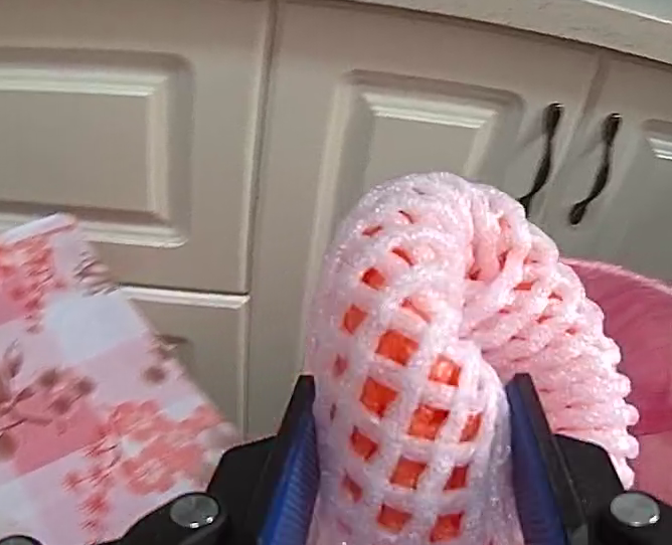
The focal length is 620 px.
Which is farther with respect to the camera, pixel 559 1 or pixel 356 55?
pixel 356 55

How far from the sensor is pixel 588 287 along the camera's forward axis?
375mm

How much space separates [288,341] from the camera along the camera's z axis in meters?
0.712

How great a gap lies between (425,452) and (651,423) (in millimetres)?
363

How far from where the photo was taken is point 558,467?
0.088 m

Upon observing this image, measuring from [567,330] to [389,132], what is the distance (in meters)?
0.440

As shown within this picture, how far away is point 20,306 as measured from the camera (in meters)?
0.372

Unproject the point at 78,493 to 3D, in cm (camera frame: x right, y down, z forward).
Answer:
(-13.2, 11.1, 28.2)

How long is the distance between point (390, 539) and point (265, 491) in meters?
0.032

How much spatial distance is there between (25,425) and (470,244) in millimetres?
285

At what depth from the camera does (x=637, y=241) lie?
2.098 ft

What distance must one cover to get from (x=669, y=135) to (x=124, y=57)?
1.746 feet

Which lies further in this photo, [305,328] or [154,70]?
[305,328]

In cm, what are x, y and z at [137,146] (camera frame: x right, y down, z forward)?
(-18.5, -11.3, 54.4)

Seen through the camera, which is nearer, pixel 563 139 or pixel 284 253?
pixel 563 139

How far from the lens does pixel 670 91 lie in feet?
1.699

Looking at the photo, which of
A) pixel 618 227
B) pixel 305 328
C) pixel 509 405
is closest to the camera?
pixel 509 405

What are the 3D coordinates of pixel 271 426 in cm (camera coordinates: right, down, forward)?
(-8.9, 20.6, 81.2)

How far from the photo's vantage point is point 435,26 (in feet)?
1.570

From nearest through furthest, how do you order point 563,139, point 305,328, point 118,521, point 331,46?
point 118,521
point 331,46
point 563,139
point 305,328

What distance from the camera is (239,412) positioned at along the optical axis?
2.597 ft

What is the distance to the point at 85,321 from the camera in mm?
373

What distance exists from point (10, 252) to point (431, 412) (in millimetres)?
400
